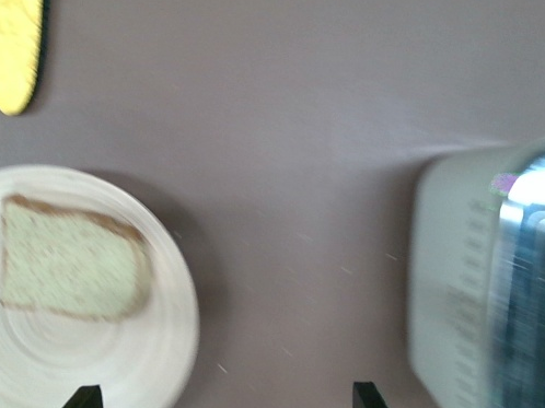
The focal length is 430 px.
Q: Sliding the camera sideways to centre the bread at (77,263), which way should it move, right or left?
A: left
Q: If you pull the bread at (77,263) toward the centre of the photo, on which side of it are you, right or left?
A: right
